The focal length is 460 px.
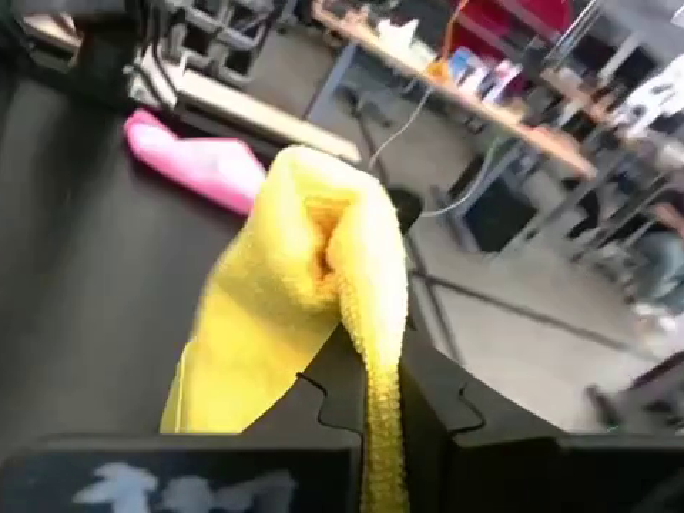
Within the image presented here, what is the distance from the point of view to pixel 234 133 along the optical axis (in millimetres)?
576

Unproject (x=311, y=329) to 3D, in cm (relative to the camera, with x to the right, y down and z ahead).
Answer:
(-0.8, 1.8, 11.4)

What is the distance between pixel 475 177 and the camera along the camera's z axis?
2.942 m

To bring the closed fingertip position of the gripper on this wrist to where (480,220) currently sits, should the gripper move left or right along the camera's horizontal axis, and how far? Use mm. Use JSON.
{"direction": "right", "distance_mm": 825}

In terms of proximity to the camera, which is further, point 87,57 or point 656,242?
point 656,242

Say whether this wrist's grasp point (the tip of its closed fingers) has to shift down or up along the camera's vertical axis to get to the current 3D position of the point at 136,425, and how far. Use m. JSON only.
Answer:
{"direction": "down", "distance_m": 0.086}

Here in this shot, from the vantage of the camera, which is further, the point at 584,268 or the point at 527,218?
the point at 584,268

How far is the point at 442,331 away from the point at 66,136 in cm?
184.5

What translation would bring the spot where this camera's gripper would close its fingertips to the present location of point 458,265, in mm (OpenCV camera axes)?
(641, 33, 2514)

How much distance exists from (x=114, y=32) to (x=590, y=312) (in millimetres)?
3376

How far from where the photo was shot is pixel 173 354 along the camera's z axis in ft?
1.080

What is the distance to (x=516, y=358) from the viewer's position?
226.4 cm

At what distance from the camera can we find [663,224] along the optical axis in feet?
11.580

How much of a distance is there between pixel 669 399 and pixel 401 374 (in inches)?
115.08

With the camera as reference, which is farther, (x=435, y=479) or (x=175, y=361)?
(x=175, y=361)

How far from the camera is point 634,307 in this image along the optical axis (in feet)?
11.916

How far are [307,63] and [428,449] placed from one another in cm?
364.2

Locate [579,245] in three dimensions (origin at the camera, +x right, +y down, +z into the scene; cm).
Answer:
(184.3, -8.3, 366.0)

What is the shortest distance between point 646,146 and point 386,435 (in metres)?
3.720

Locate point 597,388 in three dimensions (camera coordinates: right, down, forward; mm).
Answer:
(1353, 699, 2486)

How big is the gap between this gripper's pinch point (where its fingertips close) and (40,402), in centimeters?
24.5

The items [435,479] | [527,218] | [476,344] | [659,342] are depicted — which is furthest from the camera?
[659,342]

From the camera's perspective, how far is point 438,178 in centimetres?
339.6

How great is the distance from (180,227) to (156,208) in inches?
1.14

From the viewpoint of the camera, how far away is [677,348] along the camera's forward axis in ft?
11.305

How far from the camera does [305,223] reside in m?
0.107

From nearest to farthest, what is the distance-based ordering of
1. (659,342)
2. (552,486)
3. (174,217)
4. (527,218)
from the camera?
(552,486), (174,217), (527,218), (659,342)
